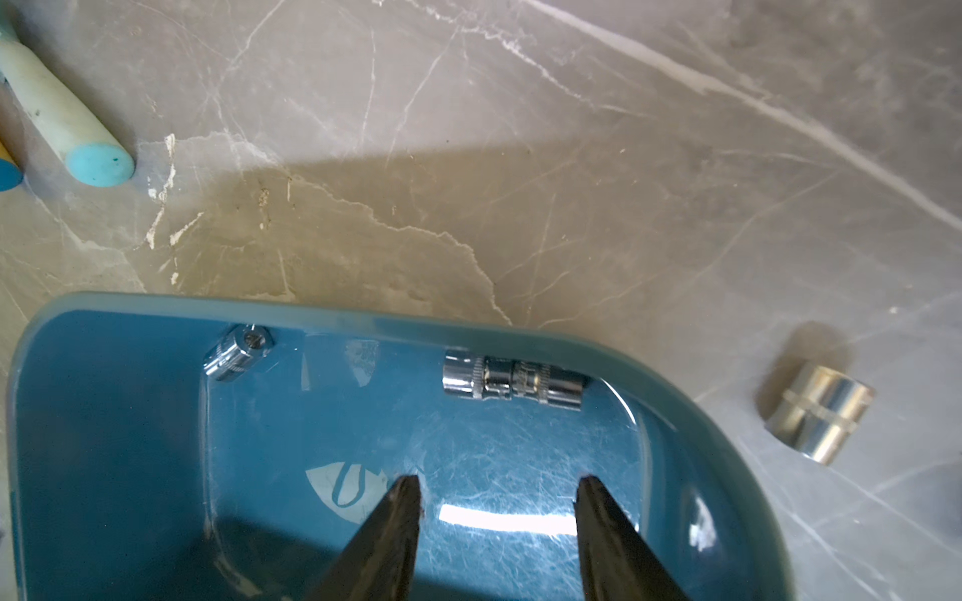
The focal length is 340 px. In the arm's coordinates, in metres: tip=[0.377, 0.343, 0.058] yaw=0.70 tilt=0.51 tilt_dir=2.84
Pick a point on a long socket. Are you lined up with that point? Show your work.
Long socket: at (513, 382)
Spot straight below the gripper: (521, 429)
Offset right in the picture ≈ 0.000 m
Offset up in the picture ≈ 0.022 m
Picture right, in the arm's axes = (cos(yaw), sin(yaw)) = (cos(0.70), sin(0.70)) = (0.765, 0.644)
Picture up, in the arm's axes = (-sin(yaw), cos(yaw)) = (-0.644, 0.765)
Move = offset right × picture right + offset up × picture up = 0.000 × (0.765, 0.644) + 0.022 × (-0.644, 0.765) = (-0.014, 0.017) m
New position = tip + move = (0.377, 0.343) + (-0.014, 0.017) = (0.363, 0.360) m
Length of the move = √((-0.014)² + 0.017²) = 0.022 m
Lined up (within 0.02 m)? 0.022 ≥ 0.02, so no
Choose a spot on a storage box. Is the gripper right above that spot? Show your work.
Storage box: at (104, 416)
Spot straight below the gripper: (521, 429)
Offset right in the picture ≈ -0.168 m
Offset up in the picture ≈ 0.002 m
Picture right, in the arm's axes = (cos(yaw), sin(yaw)) = (cos(0.70), sin(0.70)) = (0.765, 0.644)
Picture up, in the arm's axes = (-sin(yaw), cos(yaw)) = (-0.644, 0.765)
Move = offset right × picture right + offset up × picture up = -0.168 × (0.765, 0.644) + 0.002 × (-0.644, 0.765) = (-0.130, -0.107) m
New position = tip + move = (0.377, 0.343) + (-0.130, -0.107) = (0.247, 0.236) m
Length of the move = √((-0.130)² + (-0.107)²) = 0.168 m
Lined up (within 0.02 m)? 0.168 ≥ 0.02, so no
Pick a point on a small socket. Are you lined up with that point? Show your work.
Small socket: at (237, 351)
Spot straight below the gripper: (521, 429)
Offset right in the picture ≈ -0.129 m
Offset up in the picture ≈ 0.025 m
Picture right, in the arm's axes = (cos(yaw), sin(yaw)) = (cos(0.70), sin(0.70)) = (0.765, 0.644)
Picture up, in the arm's axes = (-sin(yaw), cos(yaw)) = (-0.644, 0.765)
Move = offset right × picture right + offset up × picture up = -0.129 × (0.765, 0.644) + 0.025 × (-0.644, 0.765) = (-0.115, -0.064) m
New position = tip + move = (0.377, 0.343) + (-0.115, -0.064) = (0.262, 0.279) m
Length of the move = √((-0.115)² + (-0.064)²) = 0.132 m
Lined up (within 0.02 m)? 0.132 ≥ 0.02, so no
